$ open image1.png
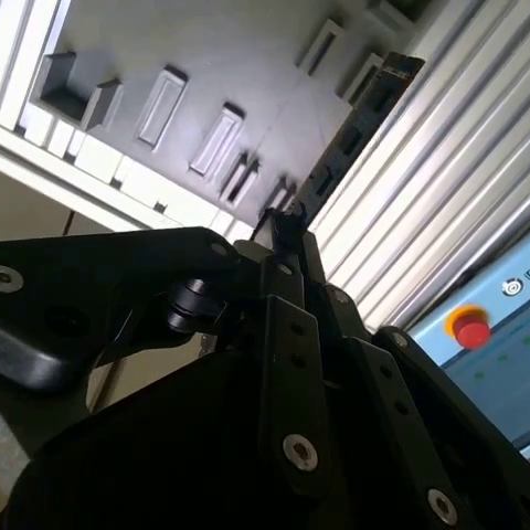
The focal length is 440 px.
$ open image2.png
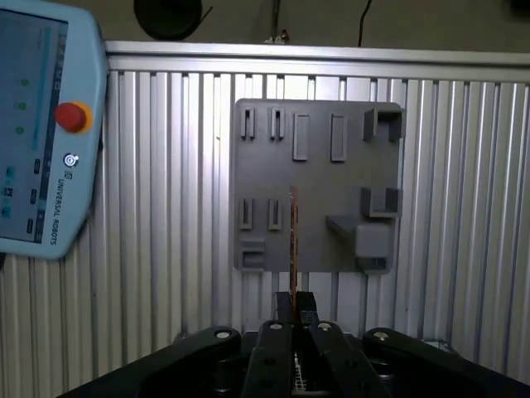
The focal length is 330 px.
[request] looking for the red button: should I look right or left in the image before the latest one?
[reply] right
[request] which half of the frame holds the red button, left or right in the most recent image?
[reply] left
